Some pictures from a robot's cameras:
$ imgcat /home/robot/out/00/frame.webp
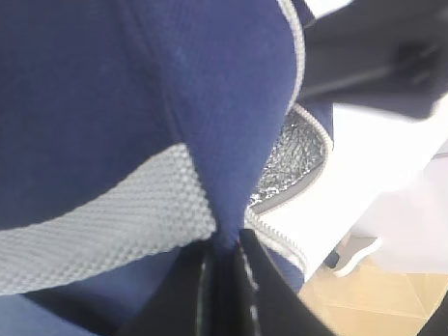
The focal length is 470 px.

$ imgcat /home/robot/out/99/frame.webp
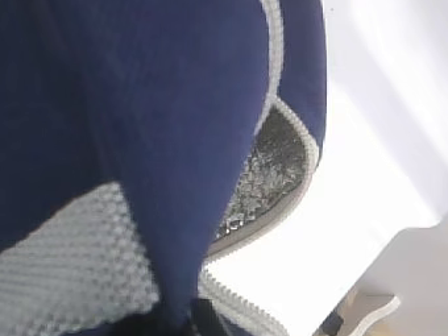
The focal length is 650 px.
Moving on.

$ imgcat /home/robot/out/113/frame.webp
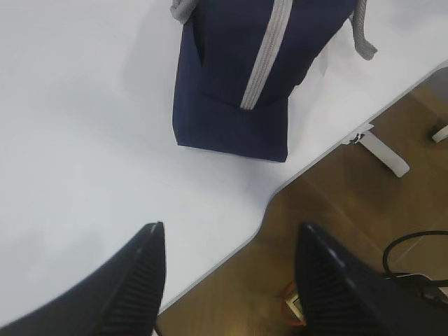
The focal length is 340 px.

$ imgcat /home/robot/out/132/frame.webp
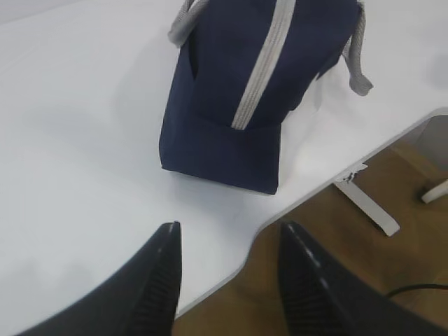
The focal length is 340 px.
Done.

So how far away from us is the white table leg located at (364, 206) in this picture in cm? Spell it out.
One hundred twenty-five centimetres
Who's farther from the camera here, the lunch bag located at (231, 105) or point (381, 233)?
Point (381, 233)
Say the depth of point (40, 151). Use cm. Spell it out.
Forty-three centimetres
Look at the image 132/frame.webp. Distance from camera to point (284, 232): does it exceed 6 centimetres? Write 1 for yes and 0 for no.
1
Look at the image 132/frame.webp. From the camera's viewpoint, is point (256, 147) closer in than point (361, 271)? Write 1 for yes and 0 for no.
1
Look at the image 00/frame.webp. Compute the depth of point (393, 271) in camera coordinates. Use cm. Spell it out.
One hundred eighty-two centimetres
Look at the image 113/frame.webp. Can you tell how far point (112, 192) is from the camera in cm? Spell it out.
Forty-one centimetres
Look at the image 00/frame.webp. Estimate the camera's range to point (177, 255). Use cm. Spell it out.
Eleven centimetres
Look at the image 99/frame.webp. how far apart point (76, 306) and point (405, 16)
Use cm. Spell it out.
Fifty-three centimetres
